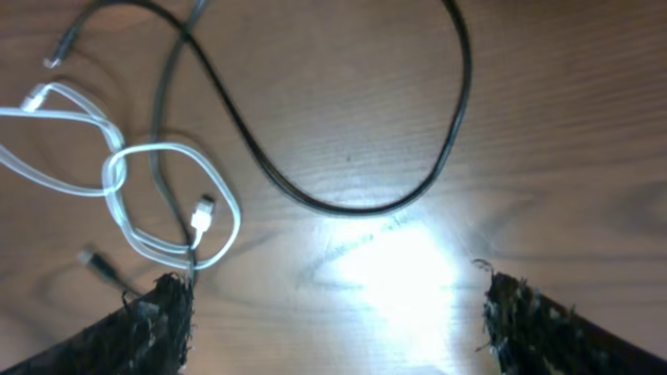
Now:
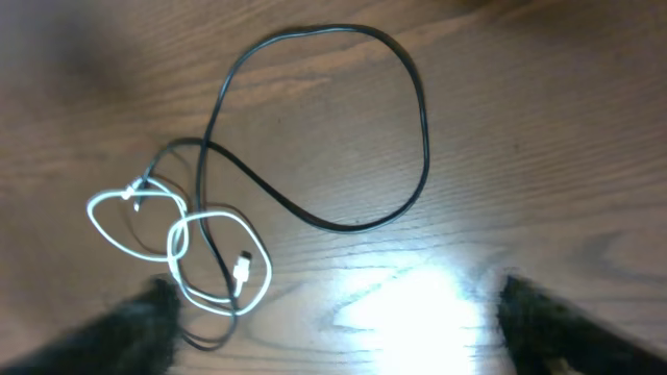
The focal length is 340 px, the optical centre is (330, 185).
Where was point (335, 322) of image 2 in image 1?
[315, 278]
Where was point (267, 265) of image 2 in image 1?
[234, 213]
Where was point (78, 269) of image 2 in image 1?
out of view
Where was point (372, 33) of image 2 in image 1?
out of view
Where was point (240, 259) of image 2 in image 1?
[199, 205]
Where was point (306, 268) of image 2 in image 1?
[282, 215]
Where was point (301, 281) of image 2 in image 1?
[276, 231]
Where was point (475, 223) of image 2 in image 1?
[498, 165]
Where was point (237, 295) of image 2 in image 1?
[195, 247]
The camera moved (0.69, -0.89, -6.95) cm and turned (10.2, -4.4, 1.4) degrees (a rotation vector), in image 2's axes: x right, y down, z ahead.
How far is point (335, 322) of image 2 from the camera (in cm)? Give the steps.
Match in image 1: (315, 278)
Lens distortion: small
Corrected for the turn = (315, 278) rotated by (-10.2, 4.4, -1.4) degrees = (344, 347)
Parallax in y = 347 - 322 = 25 px
Pixels from centre = 347 - 185 = 162 px
Depth = (focal length * move down - pixels from centre * move ahead) / parallax = (340 * (-0.89) - 162 * (-6.95)) / 25 = (-302.6 - (-1125.9)) / 25 = 823.3 / 25 = 32.9 cm
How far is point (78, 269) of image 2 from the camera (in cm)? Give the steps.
Match in image 1: out of view, so can't triangulate
Depth ≈ 41.7 cm
